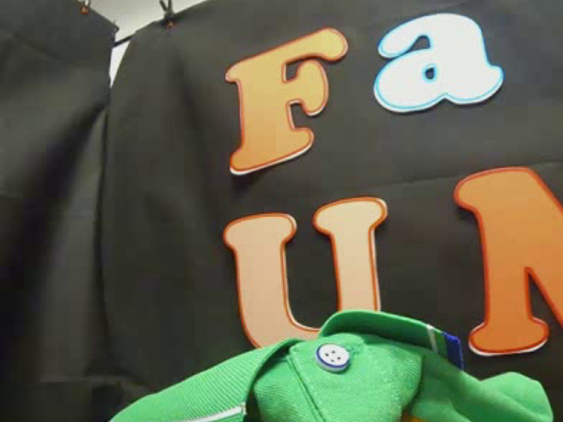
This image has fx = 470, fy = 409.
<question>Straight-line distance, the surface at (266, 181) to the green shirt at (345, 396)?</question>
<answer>About 81.4 cm</answer>
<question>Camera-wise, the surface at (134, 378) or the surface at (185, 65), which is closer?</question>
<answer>The surface at (134, 378)</answer>
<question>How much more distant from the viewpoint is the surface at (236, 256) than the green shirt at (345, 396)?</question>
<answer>About 79.2 cm</answer>
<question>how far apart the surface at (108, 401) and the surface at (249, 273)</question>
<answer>About 41.1 cm</answer>
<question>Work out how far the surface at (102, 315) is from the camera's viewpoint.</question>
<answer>About 89.3 cm</answer>
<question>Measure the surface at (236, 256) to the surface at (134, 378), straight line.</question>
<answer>About 35.5 cm</answer>
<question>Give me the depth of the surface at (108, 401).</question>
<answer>About 81.0 cm</answer>
